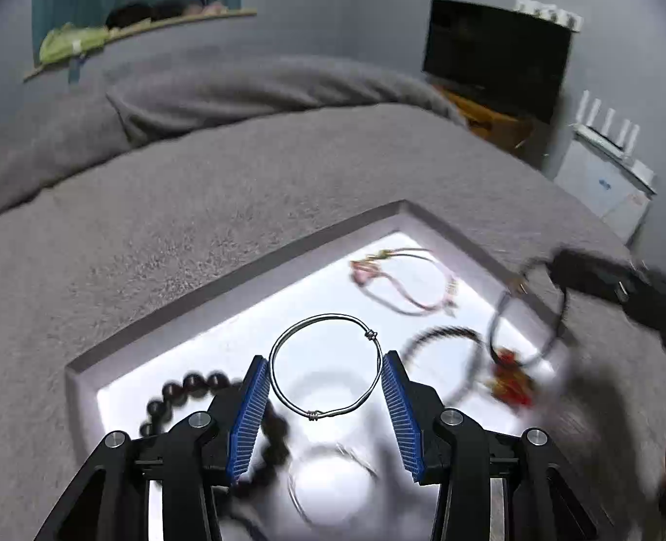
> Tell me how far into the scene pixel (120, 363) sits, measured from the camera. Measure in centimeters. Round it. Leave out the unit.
15
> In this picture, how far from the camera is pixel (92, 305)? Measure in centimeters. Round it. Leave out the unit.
20
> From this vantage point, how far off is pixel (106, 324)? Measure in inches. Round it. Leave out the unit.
7
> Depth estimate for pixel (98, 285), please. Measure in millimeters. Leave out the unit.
211
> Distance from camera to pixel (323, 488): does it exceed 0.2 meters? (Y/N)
N
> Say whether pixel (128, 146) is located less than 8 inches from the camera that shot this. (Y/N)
N
